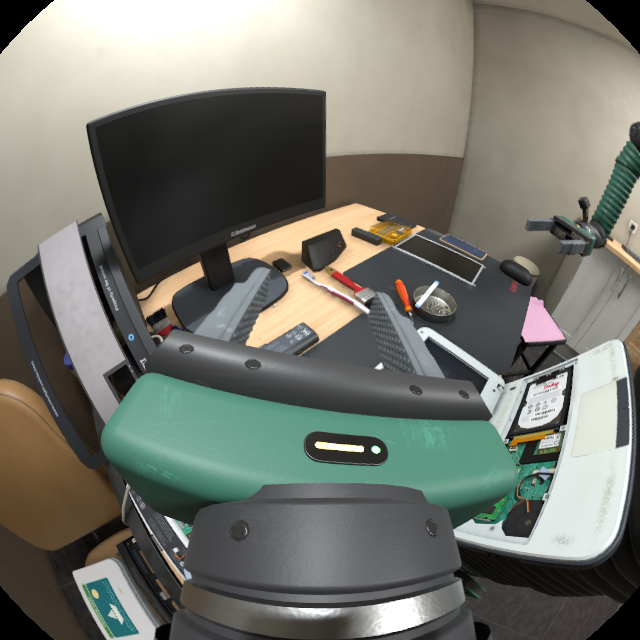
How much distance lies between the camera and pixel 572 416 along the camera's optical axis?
15.0 centimetres

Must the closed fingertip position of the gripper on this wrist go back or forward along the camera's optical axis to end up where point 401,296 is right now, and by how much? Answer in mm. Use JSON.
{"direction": "forward", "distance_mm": 288}

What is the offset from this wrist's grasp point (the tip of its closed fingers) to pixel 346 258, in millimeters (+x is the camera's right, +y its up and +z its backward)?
(65, 133, -420)

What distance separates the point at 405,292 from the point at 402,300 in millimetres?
20

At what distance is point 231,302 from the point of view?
4.63 inches

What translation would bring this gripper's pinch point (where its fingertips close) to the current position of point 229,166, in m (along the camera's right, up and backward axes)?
(-0.138, 0.214, -0.130)

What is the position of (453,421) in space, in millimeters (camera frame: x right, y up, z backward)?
(40, -30, -63)

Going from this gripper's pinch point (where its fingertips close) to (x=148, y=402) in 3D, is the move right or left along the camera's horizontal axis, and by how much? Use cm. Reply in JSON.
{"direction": "left", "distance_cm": 4.0}

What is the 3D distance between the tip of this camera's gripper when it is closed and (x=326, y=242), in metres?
0.42

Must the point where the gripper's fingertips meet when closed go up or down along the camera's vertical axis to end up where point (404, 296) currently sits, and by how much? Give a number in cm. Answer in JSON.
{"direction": "up", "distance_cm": 2.7}

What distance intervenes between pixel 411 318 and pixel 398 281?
102 millimetres

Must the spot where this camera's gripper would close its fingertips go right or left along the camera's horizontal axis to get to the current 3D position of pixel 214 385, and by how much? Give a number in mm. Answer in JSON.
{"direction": "left", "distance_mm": 27}

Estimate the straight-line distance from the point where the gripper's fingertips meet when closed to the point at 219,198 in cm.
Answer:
27.5

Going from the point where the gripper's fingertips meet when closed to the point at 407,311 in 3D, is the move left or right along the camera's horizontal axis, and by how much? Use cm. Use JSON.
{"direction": "right", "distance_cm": 16.2}

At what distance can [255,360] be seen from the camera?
2.73 inches

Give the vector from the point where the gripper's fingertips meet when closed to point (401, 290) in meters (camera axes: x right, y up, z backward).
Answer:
(0.162, 0.040, -0.295)

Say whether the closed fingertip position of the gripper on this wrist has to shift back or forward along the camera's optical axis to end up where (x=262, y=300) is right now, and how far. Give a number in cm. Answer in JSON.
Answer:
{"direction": "back", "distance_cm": 2.0}

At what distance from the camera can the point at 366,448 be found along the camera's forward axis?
0.05 metres

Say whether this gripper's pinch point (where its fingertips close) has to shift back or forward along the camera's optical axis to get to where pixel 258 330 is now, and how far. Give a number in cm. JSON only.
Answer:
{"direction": "forward", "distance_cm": 24.6}

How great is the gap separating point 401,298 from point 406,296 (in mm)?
11
